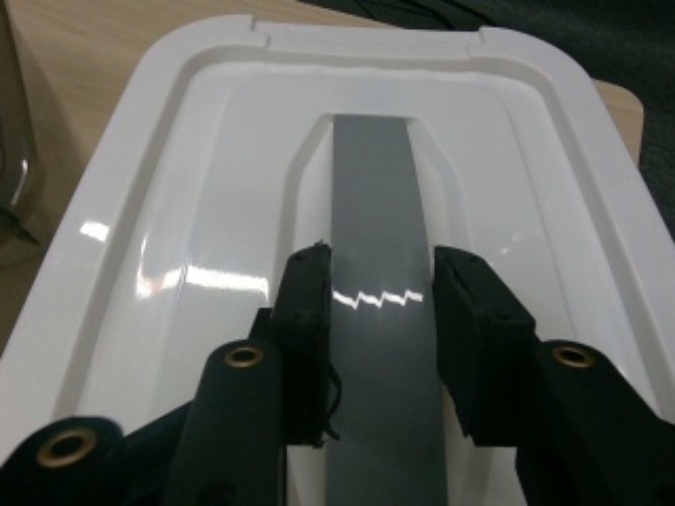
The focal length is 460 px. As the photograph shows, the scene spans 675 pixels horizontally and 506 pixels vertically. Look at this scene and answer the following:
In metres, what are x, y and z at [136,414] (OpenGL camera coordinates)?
(-0.048, -0.038, -0.109)

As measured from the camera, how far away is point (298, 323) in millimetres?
72

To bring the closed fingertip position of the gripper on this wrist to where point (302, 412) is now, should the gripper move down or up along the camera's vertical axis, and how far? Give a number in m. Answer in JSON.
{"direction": "down", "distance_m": 0.020}

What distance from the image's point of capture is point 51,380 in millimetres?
113

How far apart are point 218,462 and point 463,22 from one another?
1.61 m

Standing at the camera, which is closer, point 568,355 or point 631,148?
point 568,355

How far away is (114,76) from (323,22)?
0.18 meters

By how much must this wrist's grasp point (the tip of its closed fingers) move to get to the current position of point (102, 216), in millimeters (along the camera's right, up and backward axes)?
(-85, 18, -34)

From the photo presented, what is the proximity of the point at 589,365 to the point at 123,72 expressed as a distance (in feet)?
1.32

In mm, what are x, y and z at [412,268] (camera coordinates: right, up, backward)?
(17, -4, -105)

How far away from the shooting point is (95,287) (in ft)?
0.42

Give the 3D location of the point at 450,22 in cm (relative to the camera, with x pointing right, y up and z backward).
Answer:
(35.2, 72.0, -141.7)

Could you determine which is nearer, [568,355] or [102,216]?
[568,355]

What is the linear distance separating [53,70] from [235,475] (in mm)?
425

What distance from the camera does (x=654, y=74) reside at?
1.32 metres

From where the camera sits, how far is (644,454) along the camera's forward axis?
0.05 m

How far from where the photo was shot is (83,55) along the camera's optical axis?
1.244 feet

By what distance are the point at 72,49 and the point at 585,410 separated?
1.491 ft

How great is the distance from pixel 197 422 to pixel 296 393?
2.2 centimetres

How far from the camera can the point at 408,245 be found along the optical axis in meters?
0.11

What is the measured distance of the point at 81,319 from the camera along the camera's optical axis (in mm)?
122

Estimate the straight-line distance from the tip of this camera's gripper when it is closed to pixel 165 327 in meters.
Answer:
0.06

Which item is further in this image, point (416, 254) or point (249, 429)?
point (416, 254)

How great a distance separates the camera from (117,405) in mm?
112

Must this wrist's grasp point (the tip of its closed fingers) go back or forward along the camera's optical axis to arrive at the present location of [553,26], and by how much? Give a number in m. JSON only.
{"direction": "forward", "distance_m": 1.316}

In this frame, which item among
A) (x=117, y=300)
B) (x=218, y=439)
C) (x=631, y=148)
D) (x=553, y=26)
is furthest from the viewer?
(x=553, y=26)

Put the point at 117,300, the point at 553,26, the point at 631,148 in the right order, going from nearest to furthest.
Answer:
the point at 117,300
the point at 631,148
the point at 553,26
